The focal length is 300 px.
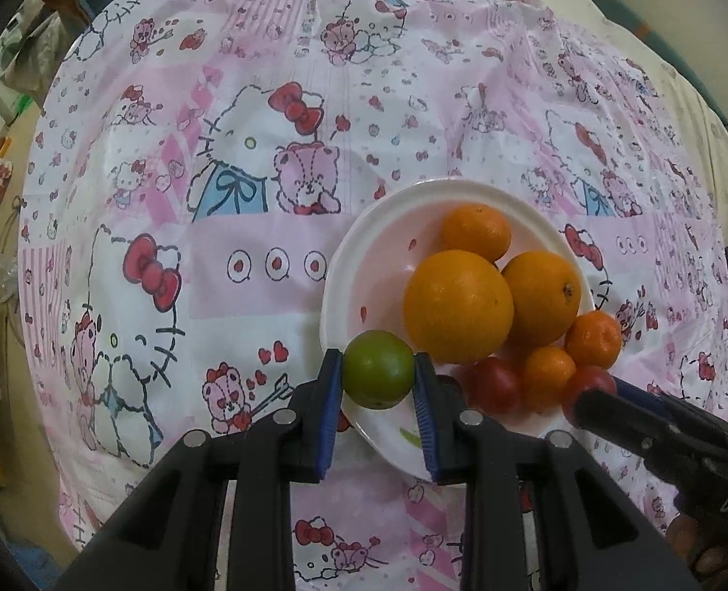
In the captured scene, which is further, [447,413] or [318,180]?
[318,180]

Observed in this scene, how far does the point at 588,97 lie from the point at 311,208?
1.295 feet

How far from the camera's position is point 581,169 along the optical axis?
0.23 meters

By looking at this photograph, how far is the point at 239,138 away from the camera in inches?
7.00

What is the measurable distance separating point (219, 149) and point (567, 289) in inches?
9.54

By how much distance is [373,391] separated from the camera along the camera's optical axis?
0.11 meters

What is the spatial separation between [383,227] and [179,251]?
0.13 metres

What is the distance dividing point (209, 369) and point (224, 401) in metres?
0.02

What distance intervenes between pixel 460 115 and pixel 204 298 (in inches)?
9.01

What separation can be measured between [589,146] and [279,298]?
0.35m

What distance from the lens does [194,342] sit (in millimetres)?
148

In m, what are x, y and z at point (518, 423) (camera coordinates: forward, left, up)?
(0.168, -0.101, -0.086)

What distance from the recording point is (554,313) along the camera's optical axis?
0.15 m

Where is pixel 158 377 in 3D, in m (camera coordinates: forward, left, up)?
(0.134, 0.114, -0.046)

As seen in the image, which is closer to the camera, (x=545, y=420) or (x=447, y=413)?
(x=447, y=413)

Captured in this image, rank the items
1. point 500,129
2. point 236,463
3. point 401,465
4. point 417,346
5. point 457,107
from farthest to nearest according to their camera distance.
1. point 500,129
2. point 457,107
3. point 417,346
4. point 401,465
5. point 236,463

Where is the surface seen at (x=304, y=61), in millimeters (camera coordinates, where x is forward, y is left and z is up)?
(214, 58, 216)

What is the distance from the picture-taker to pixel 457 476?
65mm

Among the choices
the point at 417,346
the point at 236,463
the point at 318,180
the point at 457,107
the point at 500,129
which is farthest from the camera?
the point at 500,129

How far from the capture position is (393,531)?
0.480 feet

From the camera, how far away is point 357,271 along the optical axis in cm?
16.8

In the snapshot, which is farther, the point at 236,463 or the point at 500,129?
the point at 500,129

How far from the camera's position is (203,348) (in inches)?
5.84
